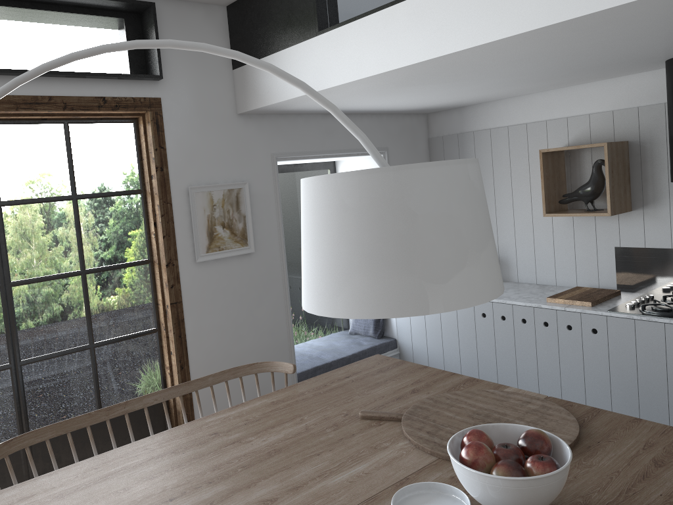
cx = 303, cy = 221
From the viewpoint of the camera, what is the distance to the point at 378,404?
235cm

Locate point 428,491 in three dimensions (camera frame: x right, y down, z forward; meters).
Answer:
(0.36, 0.77, 1.66)

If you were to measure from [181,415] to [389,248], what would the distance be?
2855 mm

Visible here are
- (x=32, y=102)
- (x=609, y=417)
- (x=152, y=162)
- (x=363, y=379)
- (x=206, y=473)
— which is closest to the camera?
(x=206, y=473)

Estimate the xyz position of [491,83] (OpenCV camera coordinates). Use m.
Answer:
(1.13, -0.82, 3.47)

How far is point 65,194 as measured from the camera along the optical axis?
3280 millimetres

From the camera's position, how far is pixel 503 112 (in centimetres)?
440

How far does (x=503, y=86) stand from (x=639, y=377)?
74.3 inches

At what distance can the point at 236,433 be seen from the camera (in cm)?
219

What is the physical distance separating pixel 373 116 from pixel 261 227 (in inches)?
53.8

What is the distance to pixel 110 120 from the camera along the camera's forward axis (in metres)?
3.43

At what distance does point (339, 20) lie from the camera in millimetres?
3061

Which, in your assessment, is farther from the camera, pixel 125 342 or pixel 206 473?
pixel 125 342

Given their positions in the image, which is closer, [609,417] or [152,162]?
[609,417]

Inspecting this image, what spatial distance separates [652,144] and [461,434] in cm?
281

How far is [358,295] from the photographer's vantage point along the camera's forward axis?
113 centimetres

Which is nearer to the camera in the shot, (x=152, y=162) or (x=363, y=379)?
(x=363, y=379)

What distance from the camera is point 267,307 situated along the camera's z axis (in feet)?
13.0

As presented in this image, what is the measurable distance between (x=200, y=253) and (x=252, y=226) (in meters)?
0.41

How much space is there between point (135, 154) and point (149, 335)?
3.67ft

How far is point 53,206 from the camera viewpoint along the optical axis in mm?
3241

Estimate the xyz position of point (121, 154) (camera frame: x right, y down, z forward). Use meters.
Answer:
(-1.09, -0.40, 3.48)

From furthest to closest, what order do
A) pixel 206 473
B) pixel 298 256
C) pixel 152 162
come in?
1. pixel 298 256
2. pixel 152 162
3. pixel 206 473
